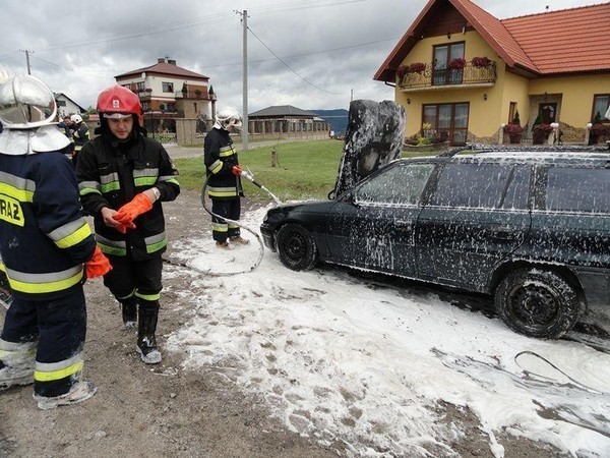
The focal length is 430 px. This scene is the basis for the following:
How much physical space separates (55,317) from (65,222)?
2.05 feet

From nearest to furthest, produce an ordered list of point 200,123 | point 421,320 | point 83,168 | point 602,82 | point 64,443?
point 64,443 < point 83,168 < point 421,320 < point 602,82 < point 200,123

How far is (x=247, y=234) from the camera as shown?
7008 mm

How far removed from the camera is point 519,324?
3.68m

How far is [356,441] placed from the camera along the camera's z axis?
2471 mm

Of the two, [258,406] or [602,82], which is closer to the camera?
[258,406]

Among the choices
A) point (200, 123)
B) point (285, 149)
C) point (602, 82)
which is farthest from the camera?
point (200, 123)

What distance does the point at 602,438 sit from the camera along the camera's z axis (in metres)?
2.49

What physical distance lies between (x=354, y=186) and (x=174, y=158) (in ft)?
53.7

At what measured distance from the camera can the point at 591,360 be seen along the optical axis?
3311 millimetres

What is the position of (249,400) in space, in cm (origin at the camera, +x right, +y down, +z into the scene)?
(-37, 113, 281)

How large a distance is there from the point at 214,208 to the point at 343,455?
4306 mm

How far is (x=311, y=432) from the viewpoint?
8.35ft

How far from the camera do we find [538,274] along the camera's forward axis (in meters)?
3.56

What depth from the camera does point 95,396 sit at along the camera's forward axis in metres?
2.86

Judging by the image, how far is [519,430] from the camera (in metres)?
2.57

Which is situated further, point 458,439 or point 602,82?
point 602,82

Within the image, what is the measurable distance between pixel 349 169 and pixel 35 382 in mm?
4302

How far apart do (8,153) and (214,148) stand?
3.49 metres

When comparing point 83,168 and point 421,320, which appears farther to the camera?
point 421,320

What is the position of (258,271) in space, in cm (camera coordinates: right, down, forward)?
(-56, 51, 519)

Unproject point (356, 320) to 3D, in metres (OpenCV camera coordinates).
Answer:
(0.48, 0.84, 3.96)

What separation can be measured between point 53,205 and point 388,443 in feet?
7.63
